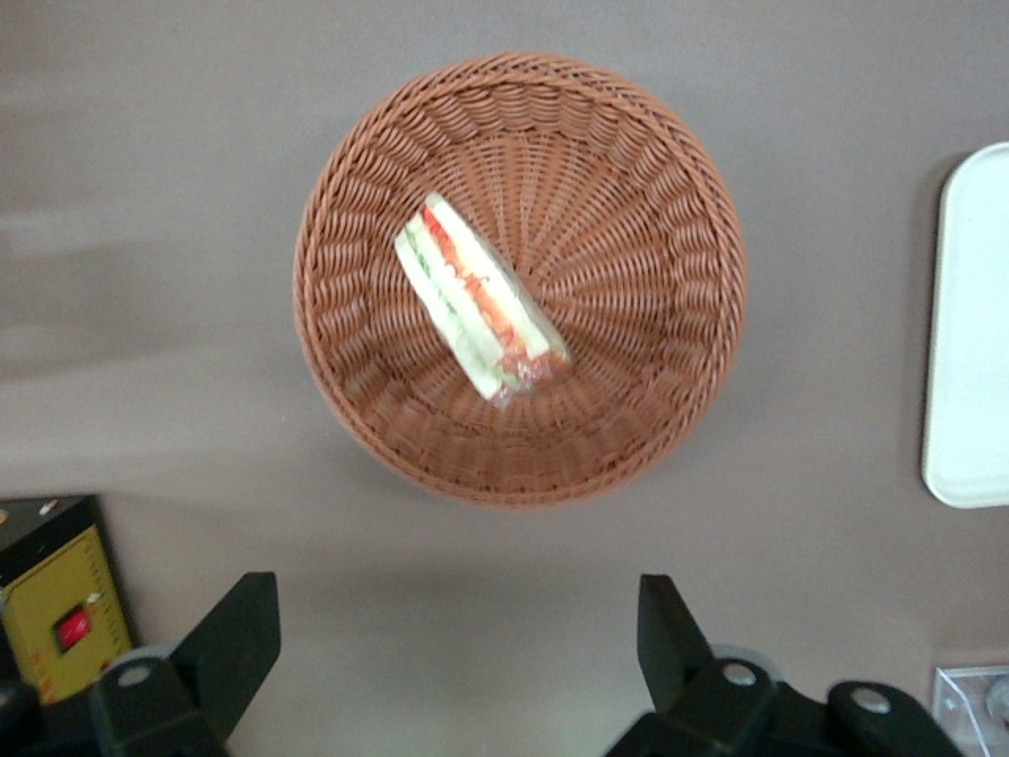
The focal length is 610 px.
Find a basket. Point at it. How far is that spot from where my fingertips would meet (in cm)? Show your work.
Where the fingertips would meet: at (463, 582), depth ≈ 16.3 cm
Basket: at (662, 205), depth ≈ 41.2 cm
Forward = object depth − fingertip depth = 41.2 − 16.3 = 24.9 cm
Right of the fingertips ≈ 11.6 cm
Down from the fingertips ≈ -17.4 cm
Total distance = √(forward² + right² + down²) = √(24.9² + 11.6² + (-17.4)²) = 32.5 cm
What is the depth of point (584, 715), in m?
0.550
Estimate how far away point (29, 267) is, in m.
0.458
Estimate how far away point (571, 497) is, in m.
0.430
